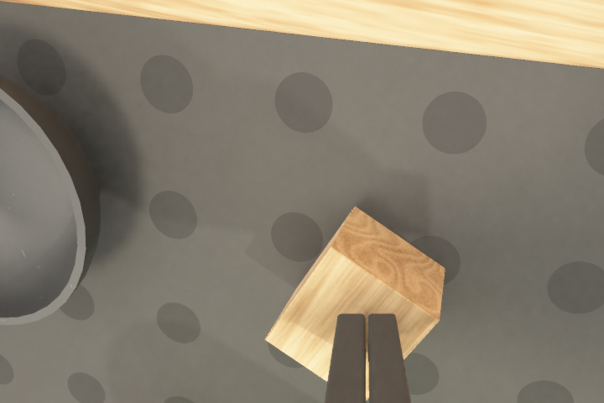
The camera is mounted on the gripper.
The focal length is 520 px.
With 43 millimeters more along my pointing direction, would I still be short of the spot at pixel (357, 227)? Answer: no
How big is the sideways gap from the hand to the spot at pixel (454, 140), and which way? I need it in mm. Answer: 27 millimeters right to line up with the spot at pixel (454, 140).
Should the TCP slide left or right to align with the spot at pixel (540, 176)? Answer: Should be right.
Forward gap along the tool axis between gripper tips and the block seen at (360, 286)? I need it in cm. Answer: Roughly 0.6 centimeters.
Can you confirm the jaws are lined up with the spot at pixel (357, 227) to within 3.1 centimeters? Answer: yes
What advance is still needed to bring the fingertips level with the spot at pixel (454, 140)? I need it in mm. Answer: 38 millimeters in the pointing direction.
